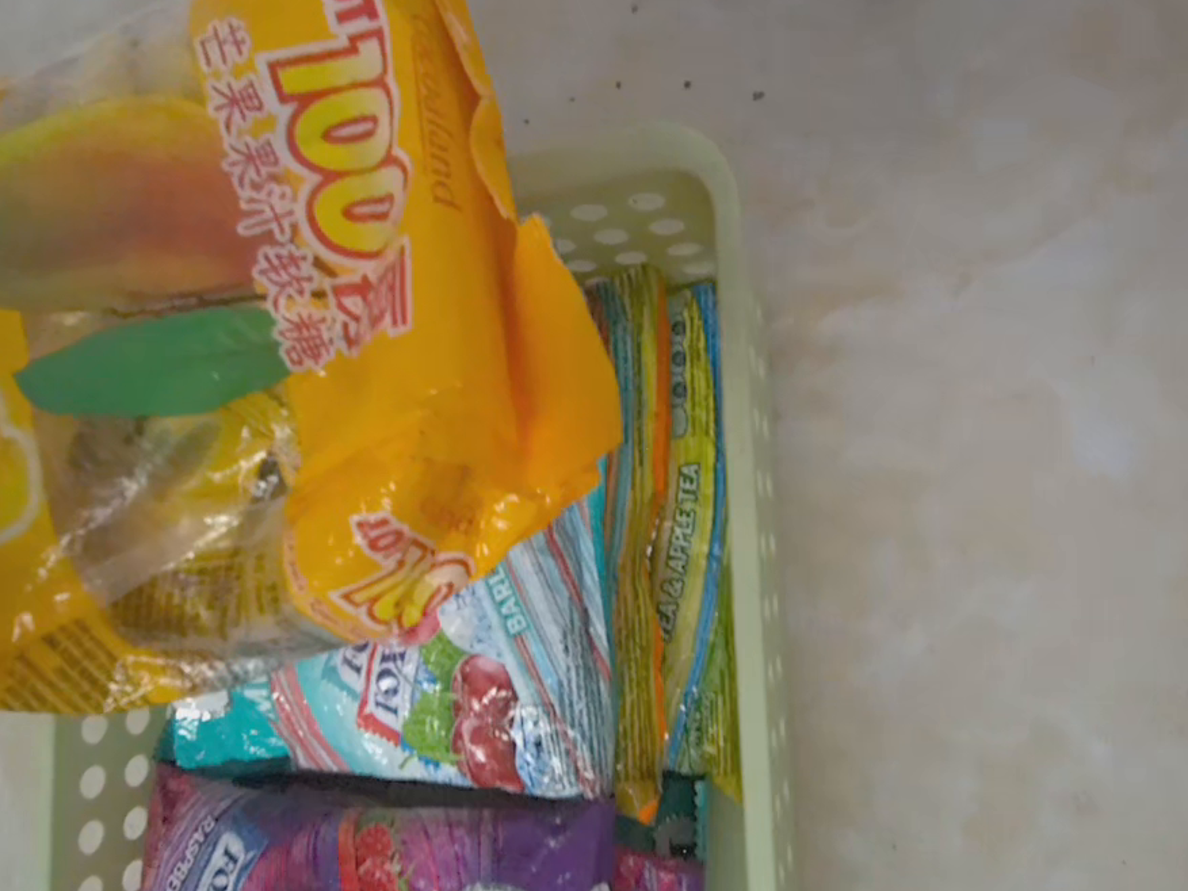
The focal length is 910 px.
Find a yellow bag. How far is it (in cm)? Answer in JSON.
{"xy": [239, 375], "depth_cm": 16.4}
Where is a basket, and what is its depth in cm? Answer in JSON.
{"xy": [635, 201], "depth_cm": 21.9}
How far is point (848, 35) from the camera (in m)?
0.271
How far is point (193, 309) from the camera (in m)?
0.167
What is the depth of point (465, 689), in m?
0.231
